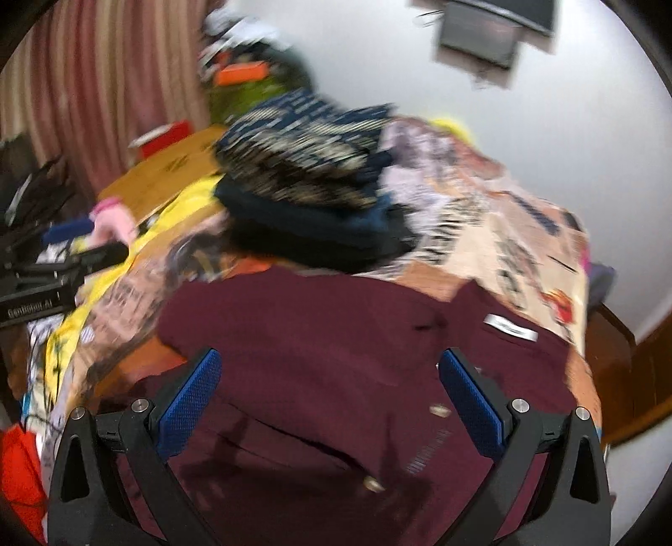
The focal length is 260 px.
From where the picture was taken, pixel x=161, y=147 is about 79.5 centimetres away.
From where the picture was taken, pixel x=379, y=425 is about 17.8 centimetres away.
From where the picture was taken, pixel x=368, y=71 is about 109.3 centimetres away.
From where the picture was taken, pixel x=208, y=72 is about 104.7 centimetres away.
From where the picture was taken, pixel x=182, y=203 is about 41.5 centimetres away.
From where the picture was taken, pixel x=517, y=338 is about 23.9 centimetres away.
